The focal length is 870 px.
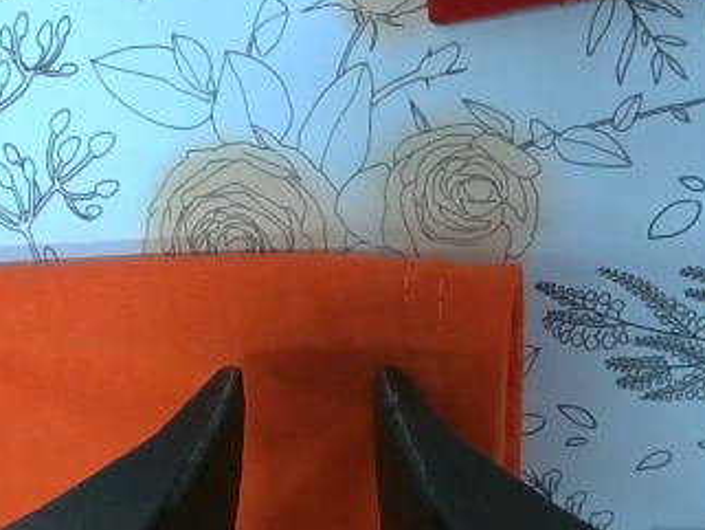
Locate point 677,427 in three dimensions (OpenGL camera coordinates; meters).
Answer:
(0.053, -0.027, -0.142)

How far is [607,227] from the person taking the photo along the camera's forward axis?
14.0cm

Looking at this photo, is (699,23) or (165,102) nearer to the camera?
(699,23)

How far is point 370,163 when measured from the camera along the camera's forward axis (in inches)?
5.85

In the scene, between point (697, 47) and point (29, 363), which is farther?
point (29, 363)

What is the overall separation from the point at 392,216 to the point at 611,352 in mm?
43

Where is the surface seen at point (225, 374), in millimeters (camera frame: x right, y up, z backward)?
(-21, -18, -141)

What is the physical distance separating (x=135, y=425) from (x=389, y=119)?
3.13 inches

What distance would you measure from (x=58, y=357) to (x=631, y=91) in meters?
0.118

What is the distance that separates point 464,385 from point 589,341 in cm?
2.2

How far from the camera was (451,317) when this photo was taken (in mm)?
145

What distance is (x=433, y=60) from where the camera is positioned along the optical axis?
14.3 cm

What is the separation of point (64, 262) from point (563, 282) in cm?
9.5

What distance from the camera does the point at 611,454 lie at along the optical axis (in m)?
0.146

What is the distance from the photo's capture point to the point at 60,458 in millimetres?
178

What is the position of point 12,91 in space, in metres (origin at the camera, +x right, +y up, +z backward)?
(-0.066, 0.034, -0.165)

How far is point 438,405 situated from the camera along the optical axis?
15.0 centimetres

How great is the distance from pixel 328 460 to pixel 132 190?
62 millimetres

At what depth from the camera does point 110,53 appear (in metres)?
0.158

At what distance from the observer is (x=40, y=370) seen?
174mm

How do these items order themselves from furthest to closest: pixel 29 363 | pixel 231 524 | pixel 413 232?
pixel 29 363, pixel 413 232, pixel 231 524

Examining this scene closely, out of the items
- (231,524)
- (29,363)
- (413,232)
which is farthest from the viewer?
(29,363)

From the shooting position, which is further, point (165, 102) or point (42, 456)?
point (42, 456)
